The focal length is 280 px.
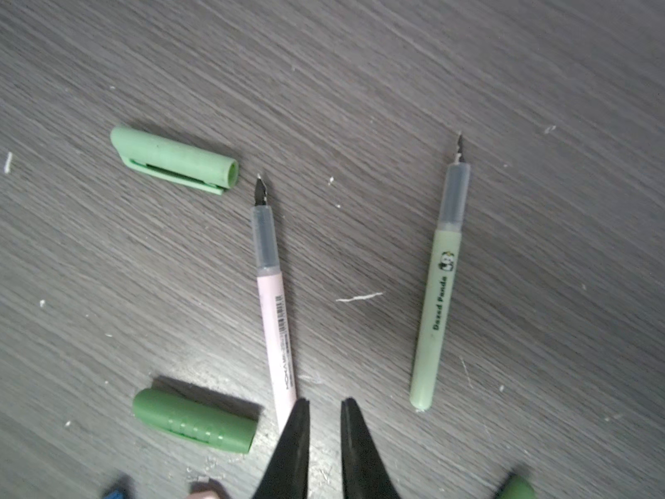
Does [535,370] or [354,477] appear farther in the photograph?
[535,370]

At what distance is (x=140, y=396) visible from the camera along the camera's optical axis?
0.426 ft

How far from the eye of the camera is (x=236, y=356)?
13.9 cm

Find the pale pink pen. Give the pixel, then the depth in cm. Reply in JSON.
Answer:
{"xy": [275, 311], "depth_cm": 12.9}

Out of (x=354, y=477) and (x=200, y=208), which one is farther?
(x=200, y=208)

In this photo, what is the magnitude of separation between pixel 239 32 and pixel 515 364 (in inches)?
8.24

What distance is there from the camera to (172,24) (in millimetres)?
139

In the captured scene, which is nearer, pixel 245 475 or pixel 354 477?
pixel 354 477

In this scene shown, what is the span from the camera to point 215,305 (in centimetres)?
13.9

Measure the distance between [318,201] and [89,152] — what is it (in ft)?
0.382

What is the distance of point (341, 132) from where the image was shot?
0.461 ft

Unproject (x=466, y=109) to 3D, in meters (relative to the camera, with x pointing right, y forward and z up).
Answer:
(0.067, 0.142, 0.066)

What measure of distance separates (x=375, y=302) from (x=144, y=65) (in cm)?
16.0

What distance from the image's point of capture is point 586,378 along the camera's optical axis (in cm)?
14.3

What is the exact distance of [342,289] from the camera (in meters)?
0.141

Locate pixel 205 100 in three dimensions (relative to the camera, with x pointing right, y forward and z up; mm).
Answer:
(-64, 139, 70)

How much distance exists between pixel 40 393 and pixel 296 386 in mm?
129

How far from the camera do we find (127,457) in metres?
0.138
